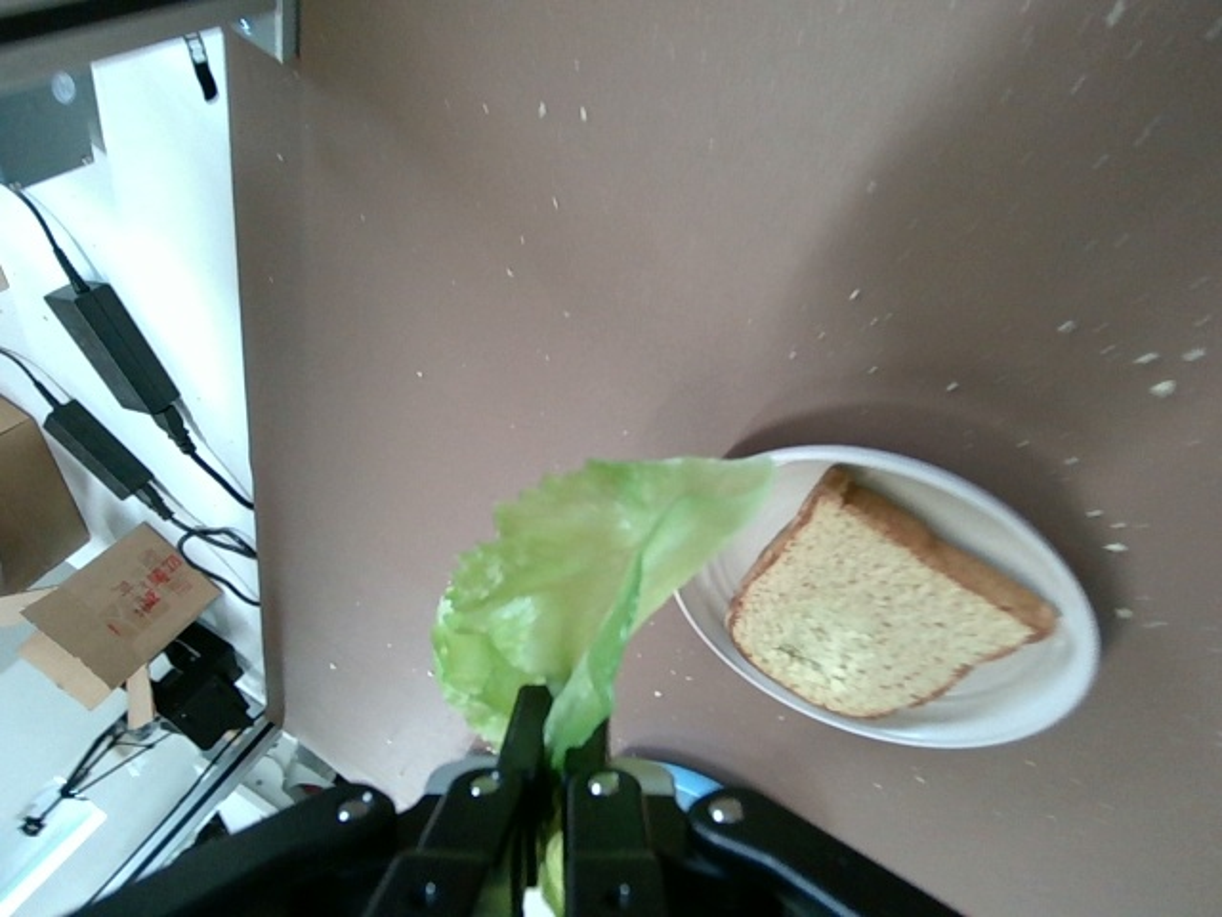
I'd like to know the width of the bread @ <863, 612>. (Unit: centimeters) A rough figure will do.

11

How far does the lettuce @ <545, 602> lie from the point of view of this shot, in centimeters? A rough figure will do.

15

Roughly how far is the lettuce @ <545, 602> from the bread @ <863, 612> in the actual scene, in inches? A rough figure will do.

10

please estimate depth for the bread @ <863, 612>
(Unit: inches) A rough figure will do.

14

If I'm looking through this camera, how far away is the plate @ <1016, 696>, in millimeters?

345

